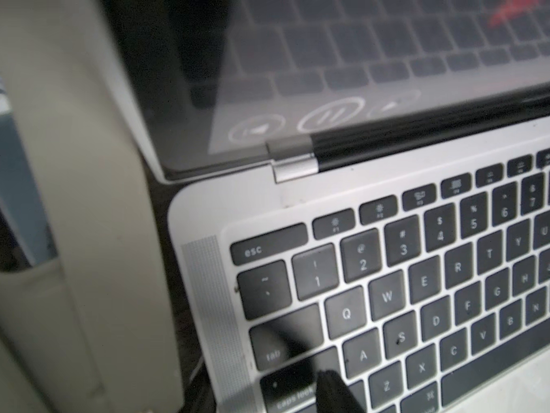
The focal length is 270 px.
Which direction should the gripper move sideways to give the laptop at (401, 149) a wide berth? left
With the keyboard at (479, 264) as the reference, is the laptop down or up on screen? up
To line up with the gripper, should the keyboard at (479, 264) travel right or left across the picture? left
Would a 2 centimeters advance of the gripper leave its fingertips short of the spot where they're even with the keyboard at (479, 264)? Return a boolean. true
